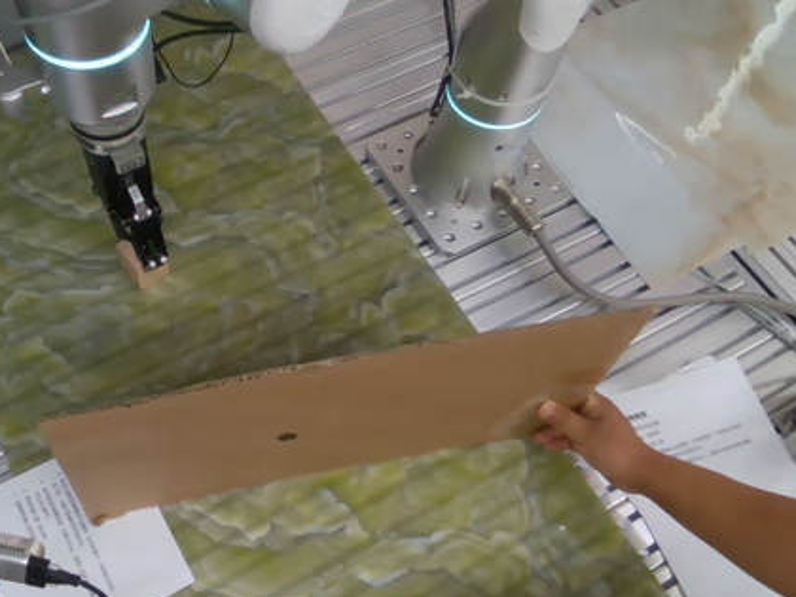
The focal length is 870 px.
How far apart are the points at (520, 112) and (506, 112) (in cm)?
1.8
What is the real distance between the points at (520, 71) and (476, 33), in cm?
6.6
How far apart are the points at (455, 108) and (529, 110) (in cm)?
9.0
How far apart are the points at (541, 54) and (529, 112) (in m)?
0.106
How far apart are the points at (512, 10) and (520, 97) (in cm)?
13.1
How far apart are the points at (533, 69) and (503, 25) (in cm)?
7.1
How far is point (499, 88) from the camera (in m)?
1.031
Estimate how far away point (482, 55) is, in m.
1.010
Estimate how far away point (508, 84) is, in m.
1.022
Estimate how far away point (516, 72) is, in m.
1.006
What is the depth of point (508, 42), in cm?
97.3
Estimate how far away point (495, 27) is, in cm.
97.3
